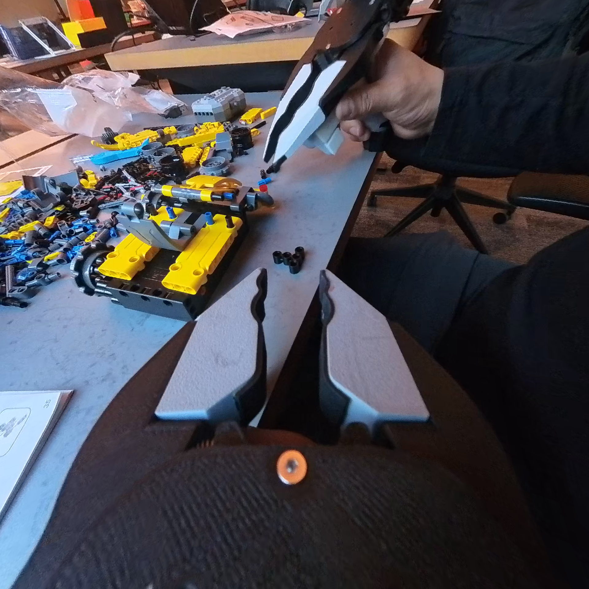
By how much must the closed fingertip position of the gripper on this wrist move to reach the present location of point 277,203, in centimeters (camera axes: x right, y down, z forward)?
(-1.7, -7.9, 10.4)

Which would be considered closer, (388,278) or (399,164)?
(388,278)

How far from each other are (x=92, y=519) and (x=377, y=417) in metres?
0.062

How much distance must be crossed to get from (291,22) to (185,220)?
0.673m

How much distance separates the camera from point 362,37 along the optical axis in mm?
209

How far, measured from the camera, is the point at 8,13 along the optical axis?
121.4cm

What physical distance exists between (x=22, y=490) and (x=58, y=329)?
3.91 inches

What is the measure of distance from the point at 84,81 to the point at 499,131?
70.0 cm

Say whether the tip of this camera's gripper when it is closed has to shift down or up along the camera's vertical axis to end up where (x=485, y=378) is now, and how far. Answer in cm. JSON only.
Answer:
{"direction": "down", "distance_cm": 7.5}

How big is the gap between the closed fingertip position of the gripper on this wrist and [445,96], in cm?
24.5

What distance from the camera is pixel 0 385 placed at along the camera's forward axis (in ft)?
0.504

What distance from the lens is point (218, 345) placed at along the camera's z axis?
0.272 feet

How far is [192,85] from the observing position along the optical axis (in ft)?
2.080

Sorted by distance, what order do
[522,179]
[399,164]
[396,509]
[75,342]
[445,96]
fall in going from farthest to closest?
[399,164] → [522,179] → [445,96] → [75,342] → [396,509]

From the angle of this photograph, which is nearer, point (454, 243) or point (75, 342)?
point (75, 342)

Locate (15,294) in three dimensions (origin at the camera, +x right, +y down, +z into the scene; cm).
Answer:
(-22.3, 0.0, 19.7)

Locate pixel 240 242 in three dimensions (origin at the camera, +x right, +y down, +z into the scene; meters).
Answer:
(-0.047, -0.045, 0.214)

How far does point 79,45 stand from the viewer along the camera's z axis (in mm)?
1449

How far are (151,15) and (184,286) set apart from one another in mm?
964

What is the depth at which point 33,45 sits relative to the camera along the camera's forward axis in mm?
1326

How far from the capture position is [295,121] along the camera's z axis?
0.772 feet

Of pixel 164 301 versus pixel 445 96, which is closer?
pixel 164 301

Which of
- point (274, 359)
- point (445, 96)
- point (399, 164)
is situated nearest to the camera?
point (274, 359)

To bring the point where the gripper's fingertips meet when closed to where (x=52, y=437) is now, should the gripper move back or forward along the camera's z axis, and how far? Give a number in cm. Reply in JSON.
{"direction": "back", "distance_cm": 2.1}

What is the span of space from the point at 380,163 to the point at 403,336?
1.790m

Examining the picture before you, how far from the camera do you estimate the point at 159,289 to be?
158 mm

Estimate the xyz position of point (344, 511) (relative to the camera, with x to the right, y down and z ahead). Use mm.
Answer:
(9, 39, 44)
